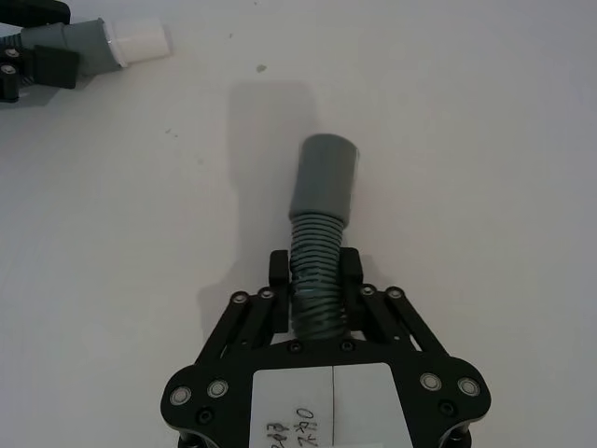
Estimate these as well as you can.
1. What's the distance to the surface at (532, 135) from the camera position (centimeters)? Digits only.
17.1
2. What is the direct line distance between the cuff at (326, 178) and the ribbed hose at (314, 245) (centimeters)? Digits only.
3.0
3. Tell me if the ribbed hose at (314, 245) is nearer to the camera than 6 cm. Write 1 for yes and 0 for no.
0
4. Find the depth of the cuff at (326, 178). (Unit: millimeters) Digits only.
163
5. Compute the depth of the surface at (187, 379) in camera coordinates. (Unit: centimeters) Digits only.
10.5
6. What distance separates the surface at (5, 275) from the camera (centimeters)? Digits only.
15.2
